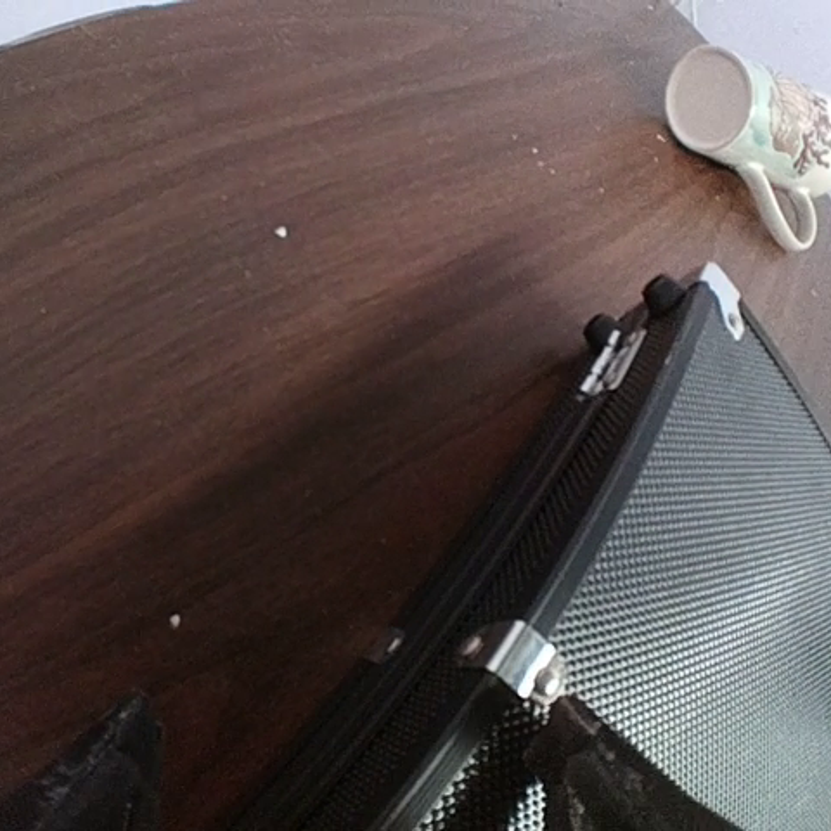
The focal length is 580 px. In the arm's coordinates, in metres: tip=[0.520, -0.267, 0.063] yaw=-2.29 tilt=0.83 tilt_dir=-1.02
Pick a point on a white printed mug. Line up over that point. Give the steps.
White printed mug: pixel (738, 113)
Spot straight below the gripper: (286, 702)
Error right in the picture ≈ 0.245 m
Error up in the picture ≈ 0.289 m
Picture right, in the arm's axes = (cos(yaw), sin(yaw)) = (cos(-2.29), sin(-2.29)) = (-0.659, -0.752)
Picture up, in the arm's axes = (-sin(yaw), cos(yaw)) = (0.752, -0.659)
Move = error right × picture right + error up × picture up = 0.245 × (-0.659, -0.752) + 0.289 × (0.752, -0.659) = (0.056, -0.375) m
New position = tip + move = (0.520, -0.267) + (0.056, -0.375) = (0.576, -0.642) m
Length of the move = √(0.056² + (-0.375)²) = 0.379 m
Lined up already (within 0.02 m)? 0.379 ≥ 0.02, so no
